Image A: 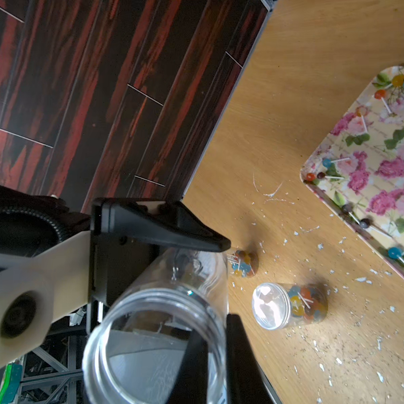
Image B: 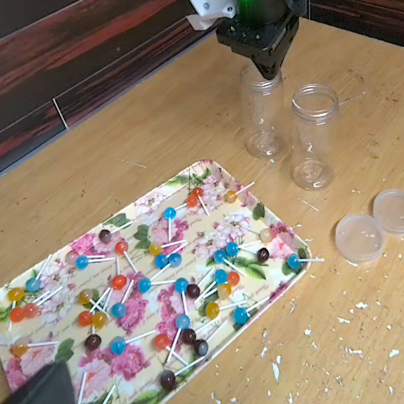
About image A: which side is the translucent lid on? right
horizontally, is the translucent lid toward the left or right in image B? right
